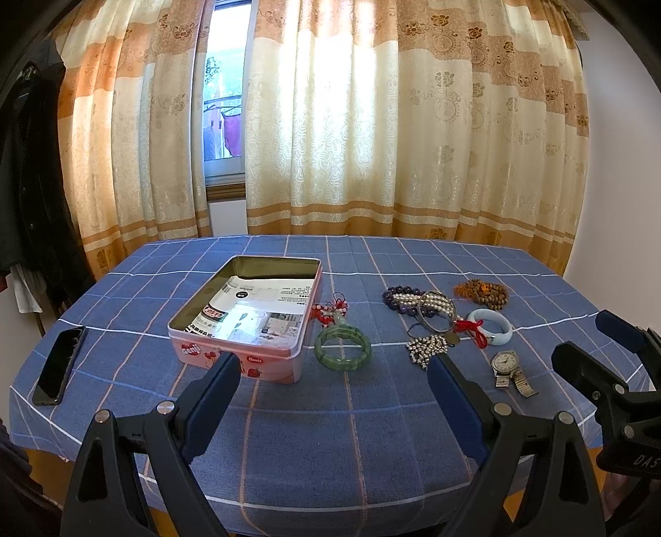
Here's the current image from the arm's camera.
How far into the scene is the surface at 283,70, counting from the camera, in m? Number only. 0.636
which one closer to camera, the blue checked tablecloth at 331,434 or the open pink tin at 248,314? blue checked tablecloth
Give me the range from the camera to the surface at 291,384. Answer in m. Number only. 0.234
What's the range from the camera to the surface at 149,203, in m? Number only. 0.734
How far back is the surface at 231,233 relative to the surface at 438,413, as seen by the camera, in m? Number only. 0.789
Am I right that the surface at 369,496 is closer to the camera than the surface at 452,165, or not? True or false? True.
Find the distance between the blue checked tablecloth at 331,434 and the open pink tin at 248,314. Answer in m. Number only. 0.203
